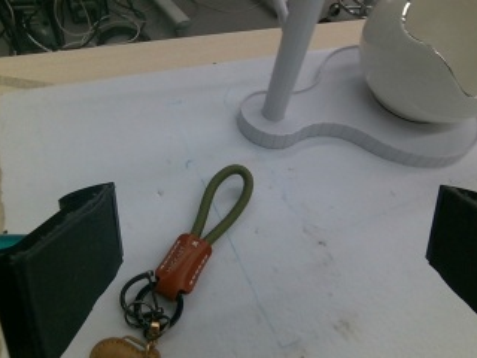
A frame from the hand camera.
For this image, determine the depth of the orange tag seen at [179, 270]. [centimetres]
19.0 cm

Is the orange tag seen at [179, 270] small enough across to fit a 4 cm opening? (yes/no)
yes

